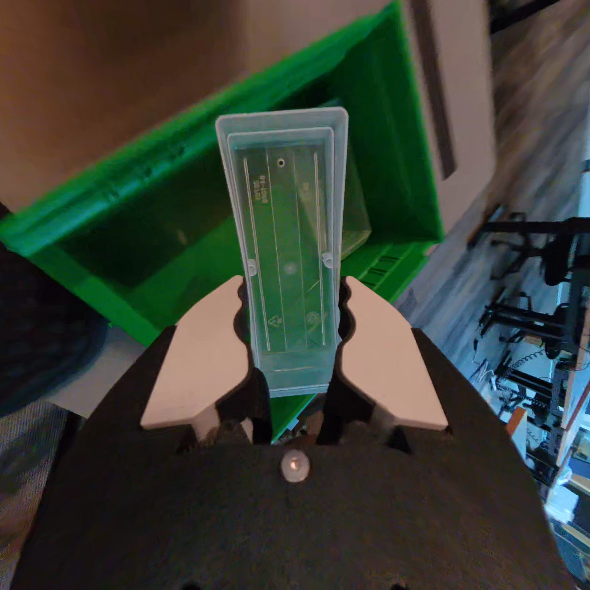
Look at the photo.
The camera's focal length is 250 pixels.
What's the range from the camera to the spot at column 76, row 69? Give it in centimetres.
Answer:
~16.8 cm
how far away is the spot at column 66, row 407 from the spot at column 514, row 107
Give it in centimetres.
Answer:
~300.3 cm
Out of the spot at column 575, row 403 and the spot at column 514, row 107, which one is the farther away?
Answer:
The spot at column 575, row 403
